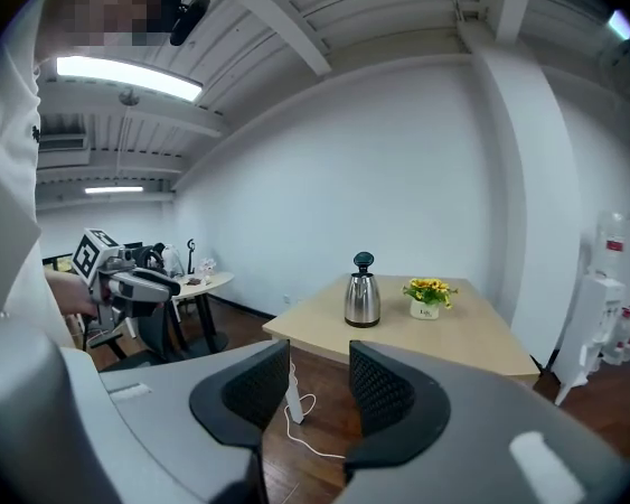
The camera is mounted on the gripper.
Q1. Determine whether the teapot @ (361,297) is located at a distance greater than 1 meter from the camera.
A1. no

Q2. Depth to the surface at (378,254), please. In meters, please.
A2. Somewhere near 1.357 meters.

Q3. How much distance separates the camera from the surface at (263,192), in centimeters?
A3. It's roughly 195.7 centimeters from the lens.

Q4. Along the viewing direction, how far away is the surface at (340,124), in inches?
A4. I'd estimate 53.4 inches.

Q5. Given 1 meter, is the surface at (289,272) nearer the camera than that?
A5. no

